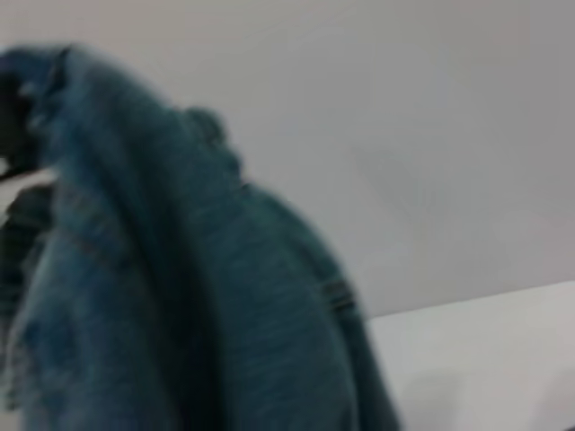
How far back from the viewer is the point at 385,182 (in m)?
0.445

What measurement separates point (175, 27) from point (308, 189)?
17.5cm

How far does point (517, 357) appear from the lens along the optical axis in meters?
0.377

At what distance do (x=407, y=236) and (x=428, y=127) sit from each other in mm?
107

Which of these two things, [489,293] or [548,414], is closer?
[548,414]

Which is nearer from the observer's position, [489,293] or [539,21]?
[539,21]

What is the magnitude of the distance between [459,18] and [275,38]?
0.135m

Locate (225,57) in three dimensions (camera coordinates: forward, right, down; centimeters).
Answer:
(43.8, -5.5, -12.8)

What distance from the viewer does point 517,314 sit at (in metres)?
0.419

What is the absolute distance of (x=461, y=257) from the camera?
45.1 centimetres

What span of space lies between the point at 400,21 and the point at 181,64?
19.0 centimetres

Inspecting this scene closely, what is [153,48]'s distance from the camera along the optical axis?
0.462 m

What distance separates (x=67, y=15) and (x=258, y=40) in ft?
0.604

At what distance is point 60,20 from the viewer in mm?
483

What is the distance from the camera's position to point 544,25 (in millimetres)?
327

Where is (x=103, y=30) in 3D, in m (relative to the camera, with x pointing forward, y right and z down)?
(0.472, -0.163, -0.160)

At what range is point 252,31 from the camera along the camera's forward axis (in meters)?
0.415

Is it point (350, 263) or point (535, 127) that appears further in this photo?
point (350, 263)

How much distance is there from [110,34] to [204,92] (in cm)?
9.5

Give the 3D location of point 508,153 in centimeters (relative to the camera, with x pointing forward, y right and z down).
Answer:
(38.2, 15.0, -4.4)

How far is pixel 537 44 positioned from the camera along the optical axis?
0.335 meters
